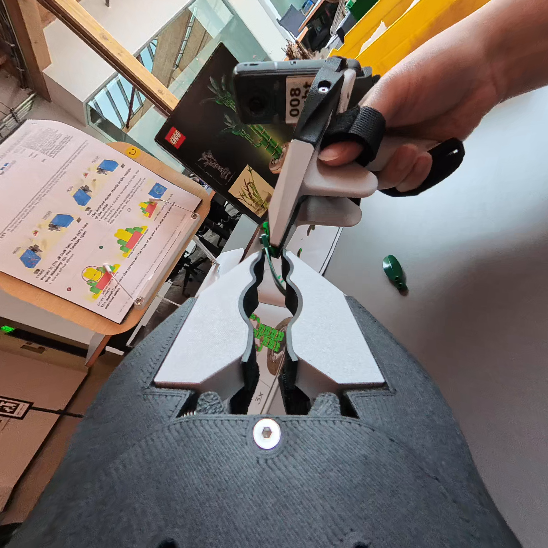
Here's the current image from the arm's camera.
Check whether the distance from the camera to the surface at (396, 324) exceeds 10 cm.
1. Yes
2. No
1. Yes
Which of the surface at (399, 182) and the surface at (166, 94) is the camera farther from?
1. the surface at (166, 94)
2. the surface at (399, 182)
1. the surface at (166, 94)
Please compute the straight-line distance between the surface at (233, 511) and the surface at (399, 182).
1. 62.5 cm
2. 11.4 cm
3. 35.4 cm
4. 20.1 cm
4. 20.1 cm
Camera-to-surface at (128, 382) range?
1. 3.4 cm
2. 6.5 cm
2. 6.5 cm
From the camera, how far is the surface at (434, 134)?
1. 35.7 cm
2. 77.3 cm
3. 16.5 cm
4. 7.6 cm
3. 16.5 cm
